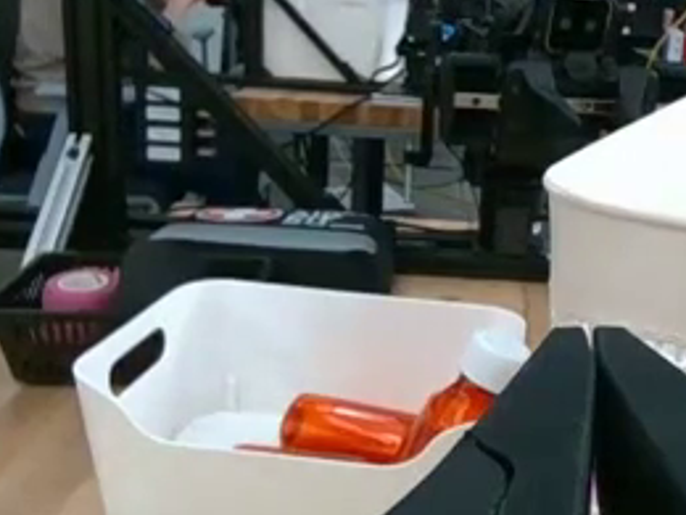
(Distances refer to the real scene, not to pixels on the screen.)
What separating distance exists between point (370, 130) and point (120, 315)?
1.266 m

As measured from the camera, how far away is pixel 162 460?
40.4 centimetres

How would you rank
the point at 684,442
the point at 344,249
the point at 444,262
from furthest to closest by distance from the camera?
the point at 444,262 > the point at 344,249 > the point at 684,442

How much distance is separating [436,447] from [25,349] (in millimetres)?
311

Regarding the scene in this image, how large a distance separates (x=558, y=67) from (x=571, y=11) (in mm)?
39

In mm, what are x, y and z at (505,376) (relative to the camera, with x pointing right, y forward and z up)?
(71, 371, -52)

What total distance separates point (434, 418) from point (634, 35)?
35.7 cm

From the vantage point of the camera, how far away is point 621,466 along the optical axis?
82 mm

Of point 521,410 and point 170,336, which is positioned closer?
point 521,410

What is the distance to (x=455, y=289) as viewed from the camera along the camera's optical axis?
2.457ft

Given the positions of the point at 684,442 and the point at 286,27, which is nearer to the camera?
the point at 684,442

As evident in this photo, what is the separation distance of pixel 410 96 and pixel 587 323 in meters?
1.724

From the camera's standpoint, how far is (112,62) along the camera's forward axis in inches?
30.95

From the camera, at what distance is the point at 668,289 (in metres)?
0.158

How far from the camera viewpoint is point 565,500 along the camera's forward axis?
0.063 metres

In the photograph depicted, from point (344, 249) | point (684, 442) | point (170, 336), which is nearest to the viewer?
point (684, 442)

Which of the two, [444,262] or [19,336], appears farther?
[444,262]

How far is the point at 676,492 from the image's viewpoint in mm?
64

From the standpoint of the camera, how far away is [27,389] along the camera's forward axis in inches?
23.05

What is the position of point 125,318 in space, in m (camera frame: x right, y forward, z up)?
(-0.129, 0.569, -0.037)

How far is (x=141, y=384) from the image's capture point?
0.466 metres

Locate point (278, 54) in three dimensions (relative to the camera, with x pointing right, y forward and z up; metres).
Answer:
(-0.135, 1.993, 0.455)

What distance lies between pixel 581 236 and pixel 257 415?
0.374m
